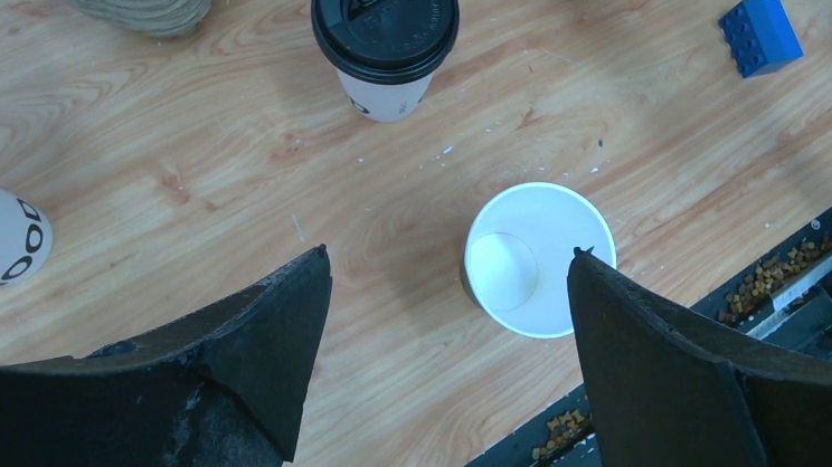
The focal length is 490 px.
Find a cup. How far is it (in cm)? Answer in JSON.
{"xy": [11, 232], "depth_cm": 29.5}
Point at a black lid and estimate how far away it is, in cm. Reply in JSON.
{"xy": [384, 8], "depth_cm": 28.6}
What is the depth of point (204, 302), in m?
0.345
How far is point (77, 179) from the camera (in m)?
0.350
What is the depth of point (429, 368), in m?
0.357
